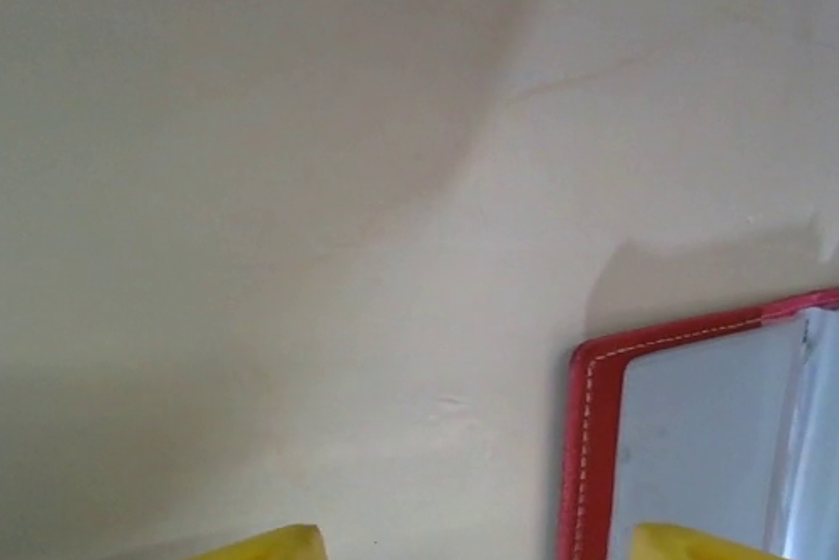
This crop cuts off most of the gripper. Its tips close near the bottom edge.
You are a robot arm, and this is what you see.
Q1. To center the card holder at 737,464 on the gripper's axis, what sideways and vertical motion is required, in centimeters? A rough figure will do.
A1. Right 7 cm / down 3 cm.

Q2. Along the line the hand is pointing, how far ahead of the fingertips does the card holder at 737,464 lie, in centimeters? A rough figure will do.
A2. Roughly 6 cm.

